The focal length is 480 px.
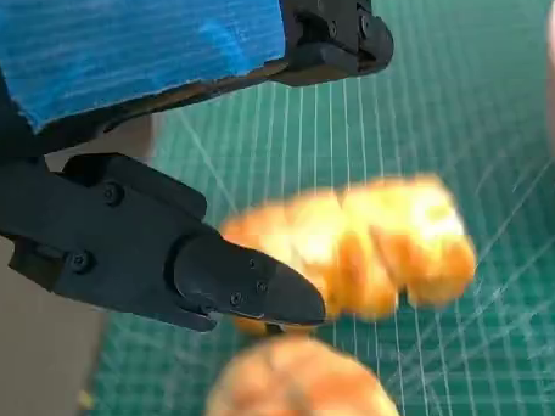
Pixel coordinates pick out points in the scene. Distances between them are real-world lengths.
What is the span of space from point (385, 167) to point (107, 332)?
0.558ft

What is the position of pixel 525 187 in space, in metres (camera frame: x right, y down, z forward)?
(0.131, -0.011, 0.246)

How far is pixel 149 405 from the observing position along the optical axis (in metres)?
0.22

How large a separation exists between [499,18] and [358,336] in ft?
0.81

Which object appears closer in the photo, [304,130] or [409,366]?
[409,366]

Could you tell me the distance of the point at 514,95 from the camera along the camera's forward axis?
0.924ft

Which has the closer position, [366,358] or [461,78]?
[366,358]

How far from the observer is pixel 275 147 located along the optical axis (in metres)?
0.29

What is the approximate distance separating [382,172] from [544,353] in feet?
0.39

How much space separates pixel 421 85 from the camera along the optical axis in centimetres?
29.8

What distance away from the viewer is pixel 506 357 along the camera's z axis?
203mm

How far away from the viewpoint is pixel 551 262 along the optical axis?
0.22m

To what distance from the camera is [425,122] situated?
281 millimetres

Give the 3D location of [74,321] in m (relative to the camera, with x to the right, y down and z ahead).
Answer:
(-0.103, 0.058, 0.247)

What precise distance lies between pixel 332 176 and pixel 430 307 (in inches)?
3.55

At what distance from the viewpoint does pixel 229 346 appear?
226mm

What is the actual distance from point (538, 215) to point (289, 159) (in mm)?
138

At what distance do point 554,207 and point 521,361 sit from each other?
0.08 metres

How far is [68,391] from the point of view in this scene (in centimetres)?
22.9

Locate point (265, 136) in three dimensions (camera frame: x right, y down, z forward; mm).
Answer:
(-7, -44, 295)
